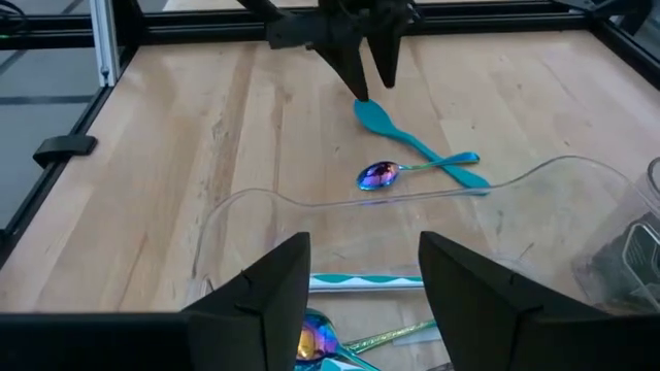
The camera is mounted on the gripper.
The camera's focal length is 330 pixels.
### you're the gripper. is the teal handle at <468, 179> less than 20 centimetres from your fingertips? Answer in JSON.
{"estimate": false}

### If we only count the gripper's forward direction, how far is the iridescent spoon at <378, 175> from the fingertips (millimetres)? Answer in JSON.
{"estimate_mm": 224}

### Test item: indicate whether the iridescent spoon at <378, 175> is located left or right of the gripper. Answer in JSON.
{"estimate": "right"}

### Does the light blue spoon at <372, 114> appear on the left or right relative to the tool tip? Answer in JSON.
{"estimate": "right"}

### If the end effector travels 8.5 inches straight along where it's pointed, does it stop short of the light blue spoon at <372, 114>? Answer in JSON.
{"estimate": true}

